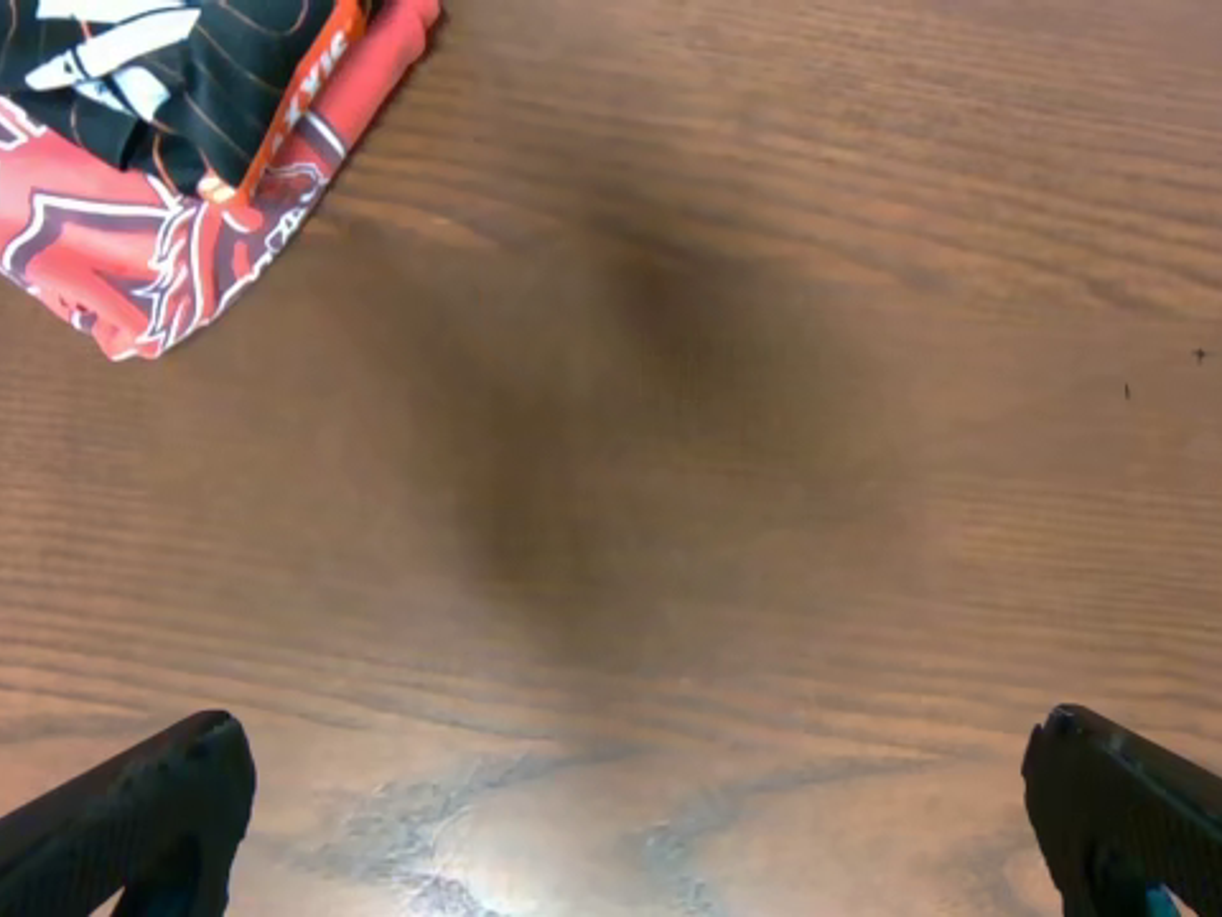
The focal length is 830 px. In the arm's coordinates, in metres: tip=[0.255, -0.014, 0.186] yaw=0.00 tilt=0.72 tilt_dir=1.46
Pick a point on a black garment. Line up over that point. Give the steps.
Black garment: at (154, 77)
Going straight down, the gripper lands at: (581, 706)
Error right in the picture ≈ -0.136 m
Error up in the picture ≈ 0.180 m
Picture right, in the arm's axes = (cos(yaw), sin(yaw)) = (cos(0.00), sin(0.00)) = (1.000, 0.000)
Picture up, in the arm's axes = (-sin(yaw), cos(yaw)) = (0.000, 1.000)
Move = error right × picture right + error up × picture up = -0.136 × (1.000, 0.000) + 0.180 × (0.000, 1.000) = (-0.136, 0.180) m
Target = tip + move = (0.255, -0.014) + (-0.136, 0.180) = (0.119, 0.166) m
Length of the move = √((-0.136)² + 0.180²) = 0.226 m
Lined up already (within 0.02 m)? 0.226 ≥ 0.02, so no
